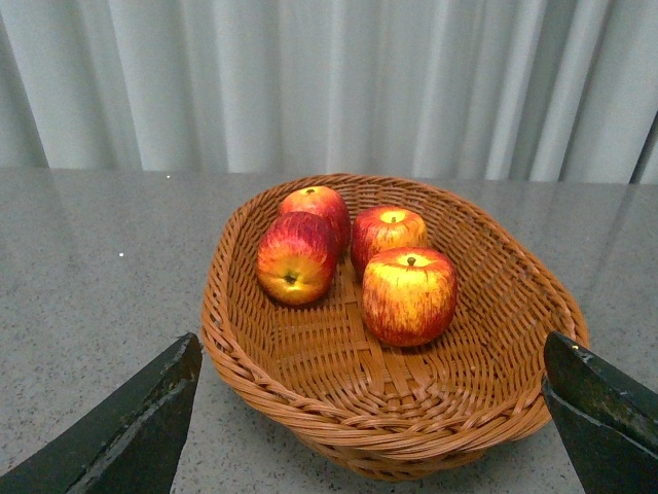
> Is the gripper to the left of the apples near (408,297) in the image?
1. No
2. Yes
2. Yes
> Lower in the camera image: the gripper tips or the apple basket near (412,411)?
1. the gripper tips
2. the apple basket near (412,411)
2. the apple basket near (412,411)
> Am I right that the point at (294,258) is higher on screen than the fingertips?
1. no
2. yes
2. yes
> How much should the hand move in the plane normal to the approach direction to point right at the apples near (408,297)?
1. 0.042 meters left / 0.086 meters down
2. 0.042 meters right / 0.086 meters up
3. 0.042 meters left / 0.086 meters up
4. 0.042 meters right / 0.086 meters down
4. 0.042 meters right / 0.086 meters down
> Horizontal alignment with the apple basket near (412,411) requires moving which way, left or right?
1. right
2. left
1. right
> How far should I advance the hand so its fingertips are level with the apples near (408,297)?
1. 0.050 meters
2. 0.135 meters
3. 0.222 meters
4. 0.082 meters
2. 0.135 meters
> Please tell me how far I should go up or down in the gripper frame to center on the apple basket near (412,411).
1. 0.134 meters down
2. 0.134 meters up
1. 0.134 meters down
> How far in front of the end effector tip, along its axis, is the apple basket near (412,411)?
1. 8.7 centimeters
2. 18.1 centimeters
1. 8.7 centimeters
